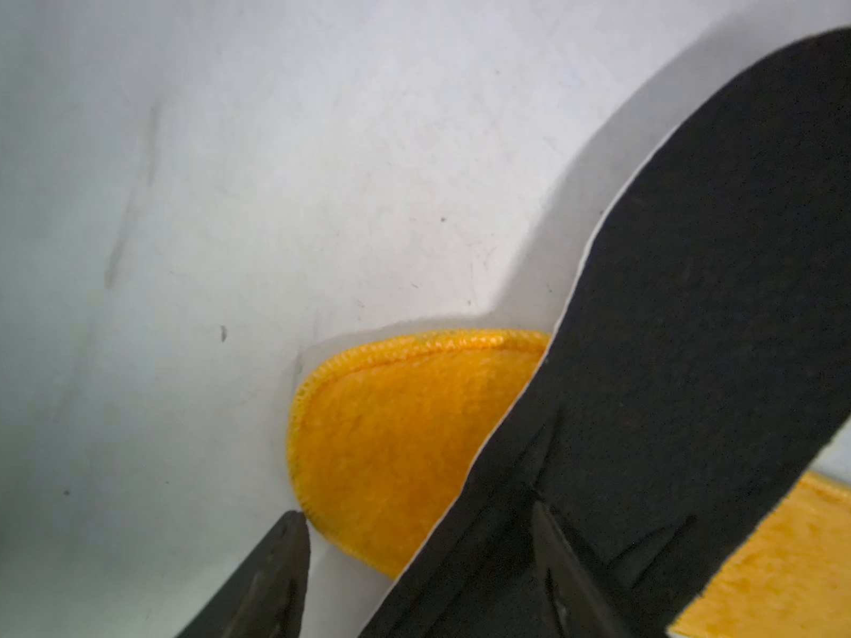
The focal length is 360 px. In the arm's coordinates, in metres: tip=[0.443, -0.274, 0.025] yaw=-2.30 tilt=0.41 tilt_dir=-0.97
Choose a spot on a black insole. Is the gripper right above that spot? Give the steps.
Black insole: pixel (717, 349)
Going straight down, the gripper lands at: (410, 523)
Offset right in the picture ≈ 0.075 m
Offset up in the picture ≈ 0.044 m
Picture right, in the arm's axes = (cos(yaw), sin(yaw)) = (cos(-2.30), sin(-2.30)) = (-0.666, -0.746)
Picture up, in the arm's axes = (-sin(yaw), cos(yaw)) = (0.746, -0.666)
Move = offset right × picture right + offset up × picture up = 0.075 × (-0.666, -0.746) + 0.044 × (0.746, -0.666) = (-0.017, -0.085) m
Goal = tip + move = (0.443, -0.274) + (-0.017, -0.085) = (0.426, -0.359) m
Length of the move = √((-0.017)² + (-0.085)²) = 0.087 m
Lined up (within 0.02 m)? 0.087 ≥ 0.02, so no
